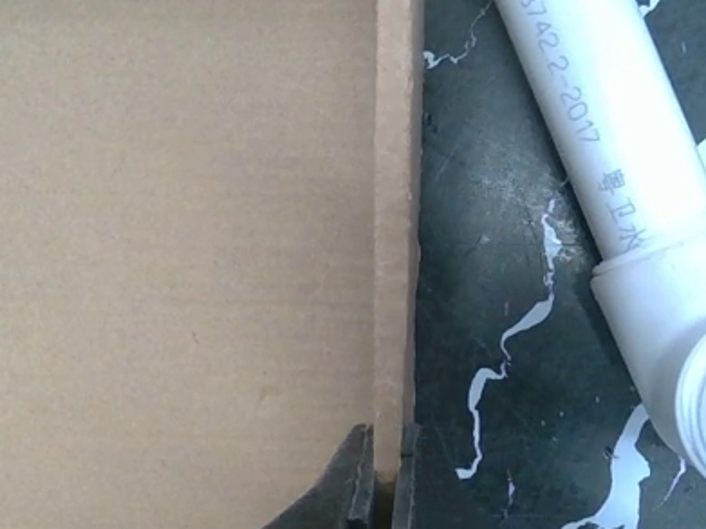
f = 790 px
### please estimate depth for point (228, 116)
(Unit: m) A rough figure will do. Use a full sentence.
Along the camera's viewing axis, point (228, 116) is 0.18m out.

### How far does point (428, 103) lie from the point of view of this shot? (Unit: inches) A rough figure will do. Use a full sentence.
The estimated depth of point (428, 103) from the camera is 7in.

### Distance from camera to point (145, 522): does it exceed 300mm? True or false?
false

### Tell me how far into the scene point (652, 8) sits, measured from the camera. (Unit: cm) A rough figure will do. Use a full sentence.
The range from the camera to point (652, 8) is 17cm.

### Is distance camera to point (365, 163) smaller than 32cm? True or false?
true

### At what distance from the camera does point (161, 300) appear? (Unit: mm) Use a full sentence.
Along the camera's viewing axis, point (161, 300) is 186mm out.

